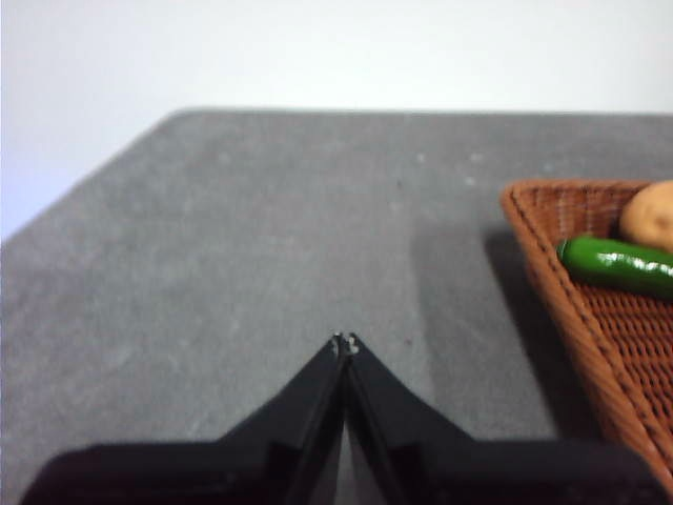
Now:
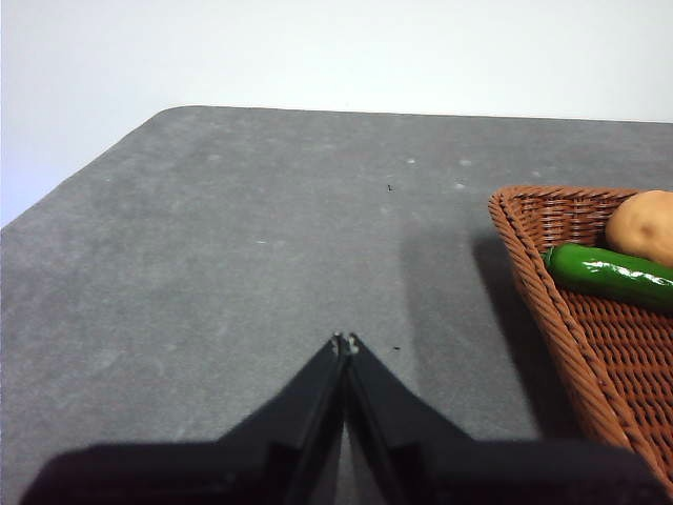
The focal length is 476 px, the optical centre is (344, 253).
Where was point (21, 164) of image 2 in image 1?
[35, 168]
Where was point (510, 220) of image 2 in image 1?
[522, 213]
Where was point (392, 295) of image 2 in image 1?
[404, 289]
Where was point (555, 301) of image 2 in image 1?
[569, 294]
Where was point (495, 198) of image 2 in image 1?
[507, 192]
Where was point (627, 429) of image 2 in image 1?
[644, 421]
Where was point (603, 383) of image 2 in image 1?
[619, 374]
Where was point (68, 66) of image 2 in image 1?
[80, 70]
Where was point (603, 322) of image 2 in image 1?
[618, 314]
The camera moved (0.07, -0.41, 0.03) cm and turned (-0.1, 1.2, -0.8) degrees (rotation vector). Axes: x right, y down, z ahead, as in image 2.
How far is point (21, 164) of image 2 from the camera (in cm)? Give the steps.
Match in image 1: (35, 168)
Lens distortion: small
Without the rotation = (35, 168) rotated by (0.1, -1.2, 0.8) degrees = (22, 162)
Disparity in y = 162 - 164 = -2 px, too small to triangulate
Estimated depth: about 80.5 cm
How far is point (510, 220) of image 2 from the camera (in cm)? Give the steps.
Match in image 1: (522, 213)
Lens distortion: small
Without the rotation = (522, 213) rotated by (0.1, -1.2, 0.8) degrees = (511, 215)
Disparity in y = 215 - 220 = -5 px, too small to triangulate
Estimated depth: about 32.9 cm
